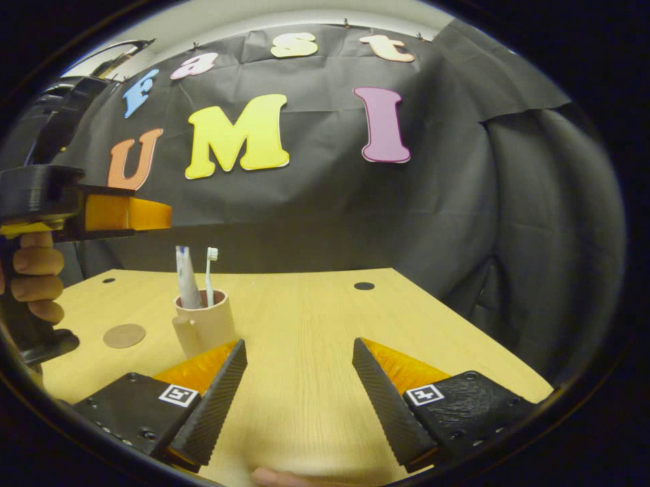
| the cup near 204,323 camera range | 8.2 in |
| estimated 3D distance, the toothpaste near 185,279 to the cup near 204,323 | 2.7 in |
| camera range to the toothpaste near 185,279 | 8.8 in |
